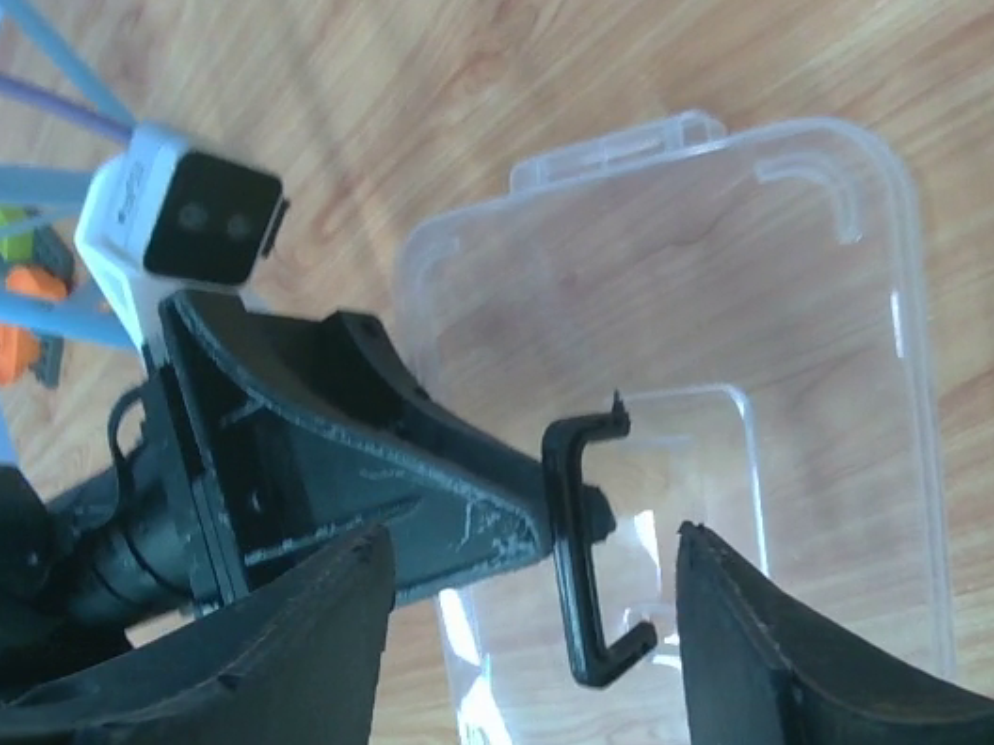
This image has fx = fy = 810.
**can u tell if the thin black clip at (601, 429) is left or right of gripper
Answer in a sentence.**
Measured against the claw, the thin black clip at (601, 429) lies right.

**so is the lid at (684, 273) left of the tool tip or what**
Nope.

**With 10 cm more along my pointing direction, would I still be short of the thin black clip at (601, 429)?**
Nope.

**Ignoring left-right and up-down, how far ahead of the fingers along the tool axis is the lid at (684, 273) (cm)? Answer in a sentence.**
Looking down the gripper's axis, the fingertips are behind the lid at (684, 273) by 15.4 cm.

